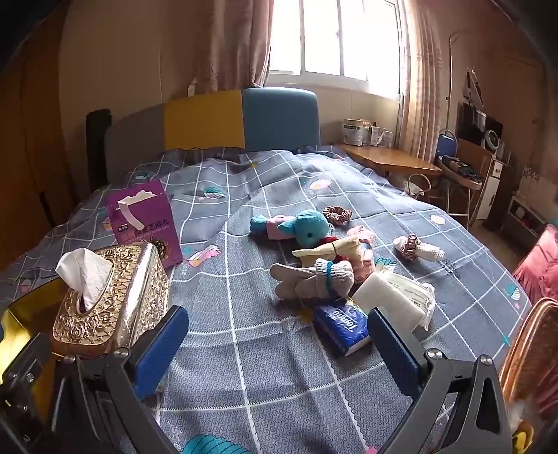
Input: What's the 3D distance the chair @ (x=447, y=143) to the white tissue pack @ (x=397, y=297)?
Output: approx. 194.0 cm
Input: Estimate how far from the lens the white sock @ (x=423, y=249) is.
Output: approx. 33.7 cm
Input: Is the distance from the camera to the chair @ (x=447, y=143) smaller than the distance from the camera to the spot at pixel (x=170, y=342)?
Output: no
Input: How far is the wooden desk @ (x=386, y=159) from where the picture was taken?
Output: approx. 96.1 cm
Input: Tell me: the blue plush toy @ (x=308, y=227) or the spot at pixel (x=113, y=189), which is nearer the camera?
Output: the blue plush toy @ (x=308, y=227)
Input: Give the depth of the grey checked cover @ (x=279, y=366) relative to the camera.
Output: approx. 22.0 cm
Input: What's the length of the vector from the wooden desk @ (x=386, y=159) to the blue plush toy @ (x=308, y=227)?
Output: approx. 89.0 cm
Input: Need depth of the blue tissue packet @ (x=343, y=326) from the camera.
Output: approx. 23.2 cm
